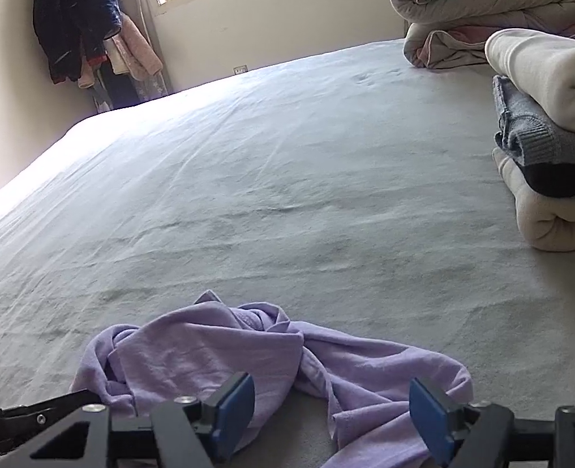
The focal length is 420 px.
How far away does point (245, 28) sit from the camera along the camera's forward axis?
2.351 metres

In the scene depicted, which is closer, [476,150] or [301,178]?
[476,150]

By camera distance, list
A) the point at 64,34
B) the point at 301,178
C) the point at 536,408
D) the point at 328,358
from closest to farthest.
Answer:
the point at 536,408
the point at 328,358
the point at 301,178
the point at 64,34

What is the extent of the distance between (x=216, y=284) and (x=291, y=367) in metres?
0.171

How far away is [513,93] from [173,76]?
2.632 metres

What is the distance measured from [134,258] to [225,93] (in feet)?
2.845

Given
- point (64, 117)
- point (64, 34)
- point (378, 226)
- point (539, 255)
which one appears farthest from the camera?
point (64, 117)

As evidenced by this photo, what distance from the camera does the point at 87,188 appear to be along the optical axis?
2.752ft

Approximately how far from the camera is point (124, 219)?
60.1 centimetres

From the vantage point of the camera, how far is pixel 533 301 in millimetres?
251

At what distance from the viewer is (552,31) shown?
0.703 m

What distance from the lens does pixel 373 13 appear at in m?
2.164

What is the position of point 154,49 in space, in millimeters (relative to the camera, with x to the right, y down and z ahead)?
(-877, -1206, 2457)

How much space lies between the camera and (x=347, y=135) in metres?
0.606

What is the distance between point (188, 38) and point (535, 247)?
103.39 inches

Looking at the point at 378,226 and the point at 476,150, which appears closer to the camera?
the point at 378,226

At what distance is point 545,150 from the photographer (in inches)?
9.11

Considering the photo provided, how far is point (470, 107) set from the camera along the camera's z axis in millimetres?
580

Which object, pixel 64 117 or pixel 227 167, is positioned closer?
pixel 227 167

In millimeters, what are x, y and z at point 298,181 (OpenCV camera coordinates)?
(13, -64, 514)

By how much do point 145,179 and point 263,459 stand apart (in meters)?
0.612

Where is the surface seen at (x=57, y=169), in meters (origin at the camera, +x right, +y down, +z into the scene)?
(-0.723, -0.218, 1.173)

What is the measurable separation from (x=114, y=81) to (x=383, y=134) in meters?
2.429
